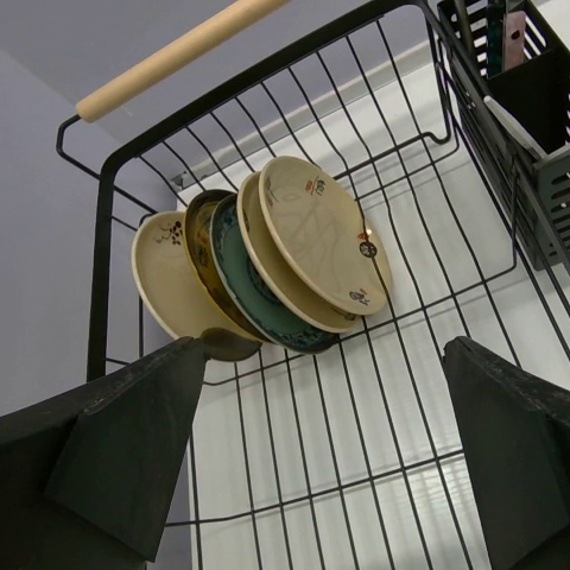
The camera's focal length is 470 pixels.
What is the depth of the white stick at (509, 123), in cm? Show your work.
Physical size ≈ 4.5 cm
Edges: (485, 98), (544, 158)
Apparent size = √((544 - 485)² + (158 - 98)²) = 84 px
Distance = focal length · physical size / apparent size = 470 · 4.5 / 84 = 25.2 cm
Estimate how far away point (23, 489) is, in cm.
6.8
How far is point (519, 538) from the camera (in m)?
0.090
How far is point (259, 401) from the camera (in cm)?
43.4
